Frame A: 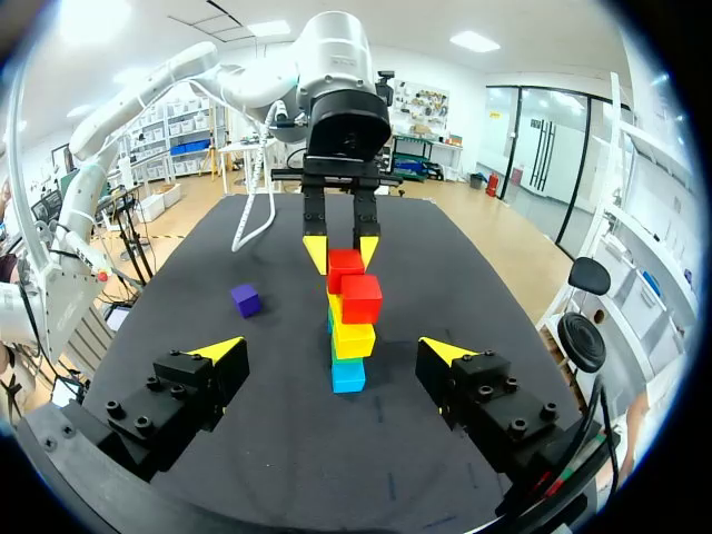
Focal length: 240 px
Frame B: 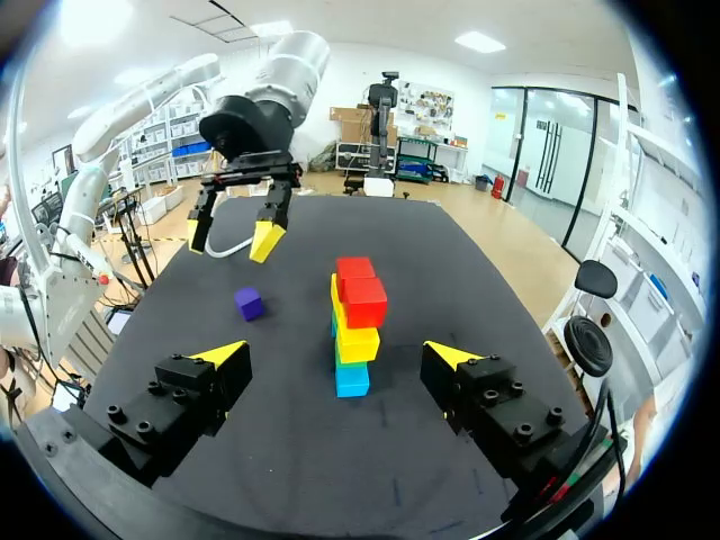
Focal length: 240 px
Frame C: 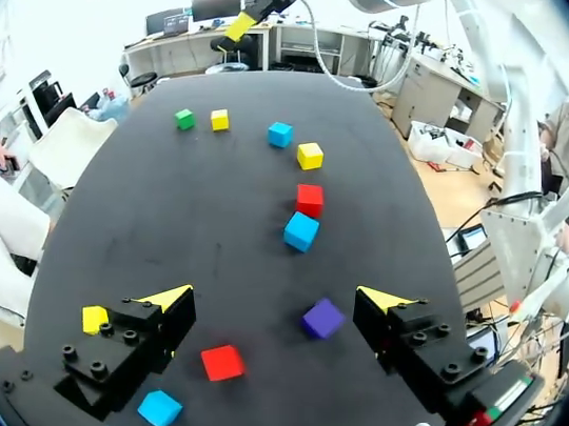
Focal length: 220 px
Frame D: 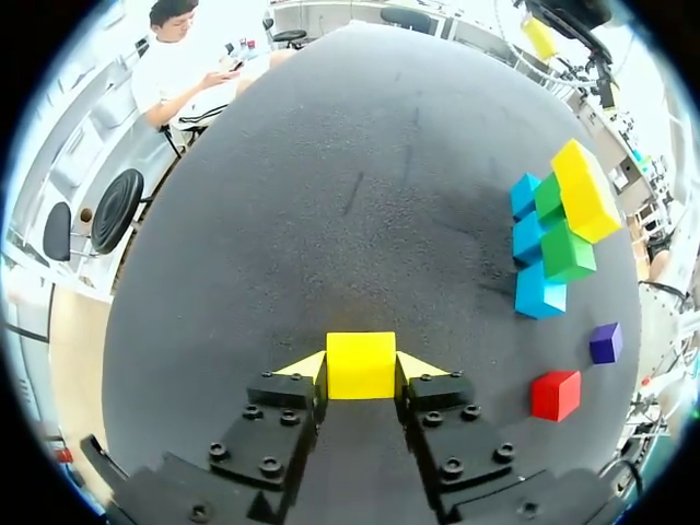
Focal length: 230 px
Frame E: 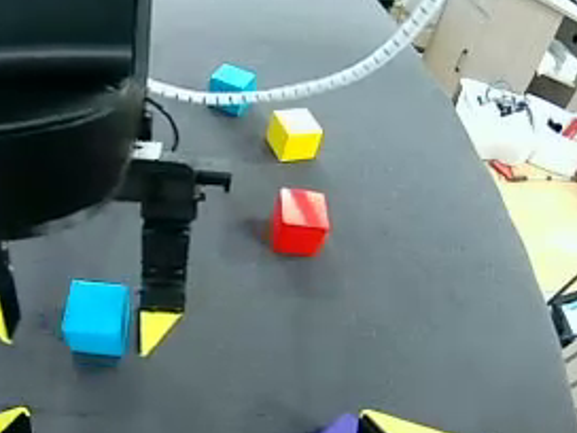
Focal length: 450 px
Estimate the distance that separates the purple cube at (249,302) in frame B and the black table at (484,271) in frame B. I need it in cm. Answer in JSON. {"value_cm": 42.7}
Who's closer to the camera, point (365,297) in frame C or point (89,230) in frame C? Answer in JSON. {"value": "point (365,297) in frame C"}
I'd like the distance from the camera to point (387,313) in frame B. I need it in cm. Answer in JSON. {"value_cm": 32.8}
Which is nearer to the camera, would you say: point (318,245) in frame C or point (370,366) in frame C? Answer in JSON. {"value": "point (370,366) in frame C"}
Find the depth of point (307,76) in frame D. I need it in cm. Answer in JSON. {"value_cm": 21.6}
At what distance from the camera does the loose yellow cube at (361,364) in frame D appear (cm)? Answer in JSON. {"value_cm": 9.9}
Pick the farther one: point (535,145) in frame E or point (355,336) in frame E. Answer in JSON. {"value": "point (535,145) in frame E"}
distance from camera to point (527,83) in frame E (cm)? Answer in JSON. {"value_cm": 186.7}
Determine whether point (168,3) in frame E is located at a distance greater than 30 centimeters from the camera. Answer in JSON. {"value": true}
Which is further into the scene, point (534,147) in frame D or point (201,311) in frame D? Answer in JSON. {"value": "point (534,147) in frame D"}
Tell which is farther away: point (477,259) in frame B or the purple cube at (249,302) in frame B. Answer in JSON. {"value": "point (477,259) in frame B"}
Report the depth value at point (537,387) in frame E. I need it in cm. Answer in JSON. {"value_cm": 27.7}
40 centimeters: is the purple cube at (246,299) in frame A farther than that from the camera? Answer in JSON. {"value": false}
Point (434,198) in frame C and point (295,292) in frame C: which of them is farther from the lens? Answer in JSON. {"value": "point (434,198) in frame C"}
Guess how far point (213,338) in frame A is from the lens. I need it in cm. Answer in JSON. {"value_cm": 26.1}
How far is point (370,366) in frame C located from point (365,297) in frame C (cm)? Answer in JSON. {"value_cm": 16.1}
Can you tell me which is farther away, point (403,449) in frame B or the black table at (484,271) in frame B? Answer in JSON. {"value": "black table at (484,271) in frame B"}
